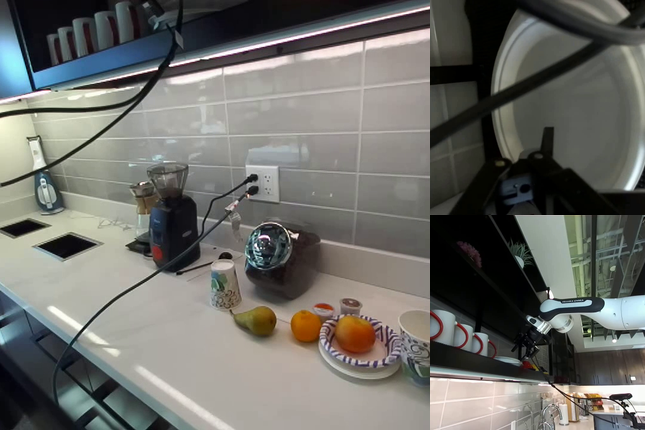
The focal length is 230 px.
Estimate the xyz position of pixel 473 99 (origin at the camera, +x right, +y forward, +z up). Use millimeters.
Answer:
(-116, 440, 14)

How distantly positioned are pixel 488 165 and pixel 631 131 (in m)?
0.11

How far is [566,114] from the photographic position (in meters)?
0.25

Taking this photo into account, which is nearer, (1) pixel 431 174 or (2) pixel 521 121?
(2) pixel 521 121

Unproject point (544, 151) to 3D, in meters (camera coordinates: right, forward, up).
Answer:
(0.004, 0.127, -0.024)

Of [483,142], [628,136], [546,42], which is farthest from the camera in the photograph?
[483,142]

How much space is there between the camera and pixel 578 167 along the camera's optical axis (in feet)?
0.79

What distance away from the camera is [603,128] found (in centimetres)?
20.9

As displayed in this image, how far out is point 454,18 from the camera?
0.40 meters

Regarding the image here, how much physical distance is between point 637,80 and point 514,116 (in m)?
0.19

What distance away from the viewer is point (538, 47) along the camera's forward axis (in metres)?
0.27

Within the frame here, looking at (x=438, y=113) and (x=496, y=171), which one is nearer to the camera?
(x=496, y=171)

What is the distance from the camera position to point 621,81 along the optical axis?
0.18 meters

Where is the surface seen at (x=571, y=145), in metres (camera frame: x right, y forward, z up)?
(0.036, 0.246, -0.040)

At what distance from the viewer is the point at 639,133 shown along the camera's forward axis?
0.17 metres

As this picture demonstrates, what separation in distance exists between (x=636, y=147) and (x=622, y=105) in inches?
1.40

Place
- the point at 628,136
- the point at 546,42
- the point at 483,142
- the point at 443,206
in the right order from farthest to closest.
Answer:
the point at 483,142
the point at 443,206
the point at 546,42
the point at 628,136

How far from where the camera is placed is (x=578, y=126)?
9.25 inches

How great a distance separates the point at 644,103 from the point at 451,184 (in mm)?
385

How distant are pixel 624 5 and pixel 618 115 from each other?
0.295 feet

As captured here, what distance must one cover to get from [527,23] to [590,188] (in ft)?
0.68

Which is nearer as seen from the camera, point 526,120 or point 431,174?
point 526,120

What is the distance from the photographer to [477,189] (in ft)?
0.32
